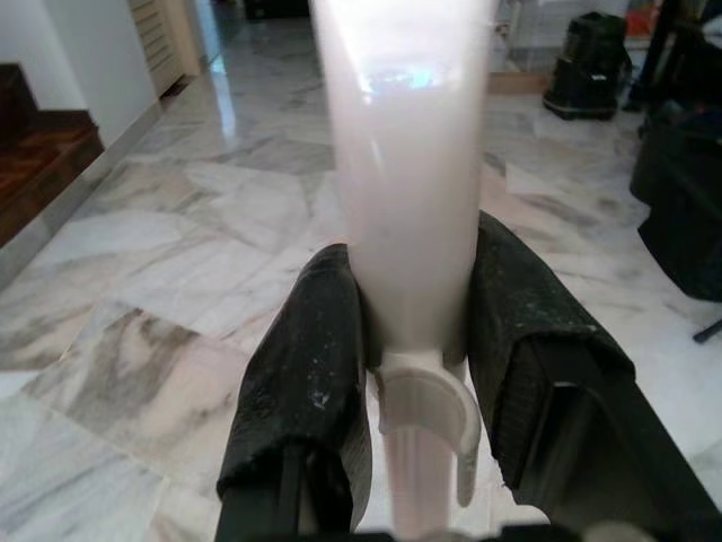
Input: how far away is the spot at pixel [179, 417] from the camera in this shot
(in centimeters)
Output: 95.1 centimeters
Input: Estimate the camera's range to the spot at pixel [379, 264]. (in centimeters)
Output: 6.9 centimeters
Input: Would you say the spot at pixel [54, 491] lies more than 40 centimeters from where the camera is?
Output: yes
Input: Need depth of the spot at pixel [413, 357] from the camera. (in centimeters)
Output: 7.4 centimeters
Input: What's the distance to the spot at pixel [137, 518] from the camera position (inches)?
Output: 31.8 inches
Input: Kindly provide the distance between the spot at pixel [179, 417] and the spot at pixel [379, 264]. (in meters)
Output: 1.011 meters
